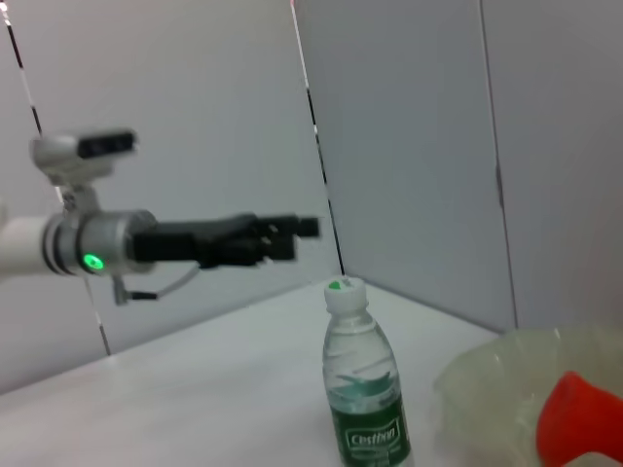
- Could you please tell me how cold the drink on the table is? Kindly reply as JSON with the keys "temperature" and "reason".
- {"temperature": null, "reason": "The temperature of the drink can't be told from a photo."}
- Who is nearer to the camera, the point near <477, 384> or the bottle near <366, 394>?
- The bottle.
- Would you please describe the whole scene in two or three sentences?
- A clear plastic bottle with a green label and a white cap stands on a white table, with plain grey-white panels behind it. To the left, a blurry white and black robot arm with a glowing green light reaches in towards the middle. At the lower right there is a pale, translucent bowl-like object with something bright red in front of it or inside it.
